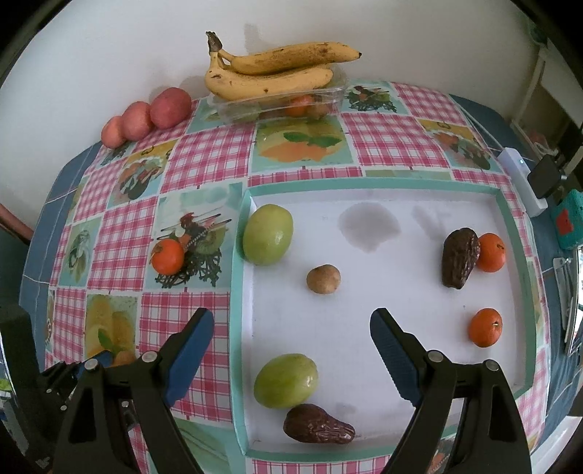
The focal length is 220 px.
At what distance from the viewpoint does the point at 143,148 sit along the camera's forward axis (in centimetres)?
30.4

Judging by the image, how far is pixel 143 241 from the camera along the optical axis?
0.228 m

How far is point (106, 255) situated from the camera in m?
0.229

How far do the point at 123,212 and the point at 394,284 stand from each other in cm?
34.7

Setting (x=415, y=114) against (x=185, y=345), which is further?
(x=415, y=114)

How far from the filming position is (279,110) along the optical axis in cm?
26.6

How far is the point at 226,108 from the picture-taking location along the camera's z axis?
0.235 metres

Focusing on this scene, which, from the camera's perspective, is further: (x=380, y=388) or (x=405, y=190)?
(x=405, y=190)

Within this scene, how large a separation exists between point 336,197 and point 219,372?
195 mm

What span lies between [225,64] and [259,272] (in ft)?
0.934

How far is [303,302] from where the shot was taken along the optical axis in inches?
7.15

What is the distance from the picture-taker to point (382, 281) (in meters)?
0.180

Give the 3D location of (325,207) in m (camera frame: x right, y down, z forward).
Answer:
(0.034, -0.042, 0.211)

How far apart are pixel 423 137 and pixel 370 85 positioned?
0.516 ft

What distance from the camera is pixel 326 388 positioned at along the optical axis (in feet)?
0.504

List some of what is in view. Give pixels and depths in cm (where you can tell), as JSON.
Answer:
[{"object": "small brown fruit", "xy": [323, 279], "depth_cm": 16.7}, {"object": "clear plastic box", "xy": [281, 104]}, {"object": "teal-rimmed white tray", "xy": [241, 310], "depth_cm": 16.9}]

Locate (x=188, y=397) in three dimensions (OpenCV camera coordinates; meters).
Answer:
(-0.095, 0.137, 0.160)

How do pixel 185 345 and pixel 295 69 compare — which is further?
pixel 295 69
